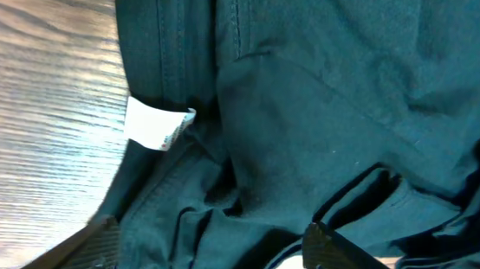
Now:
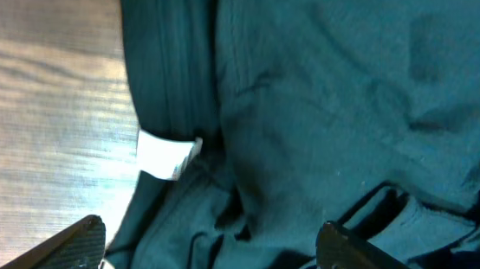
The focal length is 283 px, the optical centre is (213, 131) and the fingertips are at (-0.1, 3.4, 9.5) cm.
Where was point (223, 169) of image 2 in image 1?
[217, 141]
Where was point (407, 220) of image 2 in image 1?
[397, 202]
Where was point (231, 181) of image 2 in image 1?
[224, 153]
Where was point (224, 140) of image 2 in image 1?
[219, 110]
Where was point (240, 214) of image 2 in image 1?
[232, 187]
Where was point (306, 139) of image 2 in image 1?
[304, 114]
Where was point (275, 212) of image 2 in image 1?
[268, 187]
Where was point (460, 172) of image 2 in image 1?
[452, 157]
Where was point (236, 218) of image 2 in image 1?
[228, 192]
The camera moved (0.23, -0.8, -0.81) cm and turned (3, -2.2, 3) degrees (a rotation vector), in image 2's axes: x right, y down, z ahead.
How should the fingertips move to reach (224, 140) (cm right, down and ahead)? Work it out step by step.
Match in image 1: (219, 110)
Lens distortion: small
Corrected for the turn = (219, 110) rotated by (-3, 2.2, -3) degrees = (229, 124)
Shift in y = 124 − 140 = -16 px
Pixels from centre = 124 − 131 = -7 px
Depth = (focal length × move down − pixels from centre × move ahead) / shift = (283 × (-0.8) − (-7) × (-0.81)) / (-16) = (-226.4 − 5.67) / (-16) = -232.07 / (-16) = 14.5 cm
Right of the camera = (x − centre x) × depth / focal length = (224 − 213) × 14.5 / 283 = 0.6 cm
Down from the camera = (y − centre y) × depth / focal length = (140 − 131) × 14.5 / 283 = 0.5 cm
Offset = (right, down, depth) − fingertips = (0.6, 0.5, 14.5) − (-0.1, 3.4, 9.5) = (0.7, -2.9, 5.0) cm
Is that point where the fingertips would close? no
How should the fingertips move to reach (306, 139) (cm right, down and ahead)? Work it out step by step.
Match in image 1: (304, 114)
Lens distortion: small
Corrected for the turn = (304, 114) rotated by (-3, 2.2, -3) degrees = (315, 124)
Shift in y = 124 − 139 = -15 px
Pixels from centre = 124 − 131 = -7 px
Depth = (focal length × move down − pixels from centre × move ahead) / shift = (283 × (-0.8) − (-7) × (-0.81)) / (-15) = (-226.4 − 5.67) / (-15) = -232.07 / (-15) = 15.5 cm
Right of the camera = (x − centre x) × depth / focal length = (306 − 213) × 15.5 / 283 = 5.1 cm
Down from the camera = (y − centre y) × depth / focal length = (139 − 131) × 15.5 / 283 = 0.4 cm
Offset = (right, down, depth) − fingertips = (5.1, 0.4, 15.5) − (-0.1, 3.4, 9.5) = (5.2, -3.0, 6.0) cm
Is that point where the fingertips would close? no
